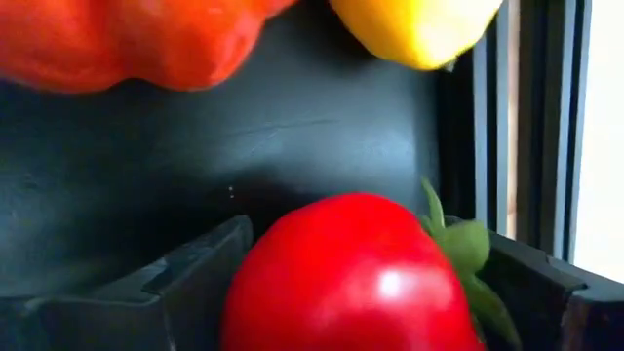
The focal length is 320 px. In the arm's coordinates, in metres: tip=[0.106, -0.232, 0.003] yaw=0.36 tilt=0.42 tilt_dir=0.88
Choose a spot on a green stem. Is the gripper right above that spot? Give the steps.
Green stem: at (466, 248)
Where the gripper would land: (348, 229)
Error right in the image ~ 0.017 m
Error up in the image ~ 0.004 m
Image right, in the arm's axes = (cos(yaw), sin(yaw)) = (cos(0.36), sin(0.36)) = (0.936, 0.352)
Image up, in the arm's axes = (-sin(yaw), cos(yaw)) = (-0.352, 0.936)
Move = error right * image right + error up * image up = 0.017 * (0.936, 0.352) + 0.004 * (-0.352, 0.936) = (0.015, 0.010) m
Target = tip + move = (0.106, -0.232) + (0.015, 0.010) = (0.121, -0.222) m
Length of the move = sqrt(0.015**2 + 0.010**2) = 0.018 m
Lined up (within 0.02 m)? 0.018 < 0.02, so yes
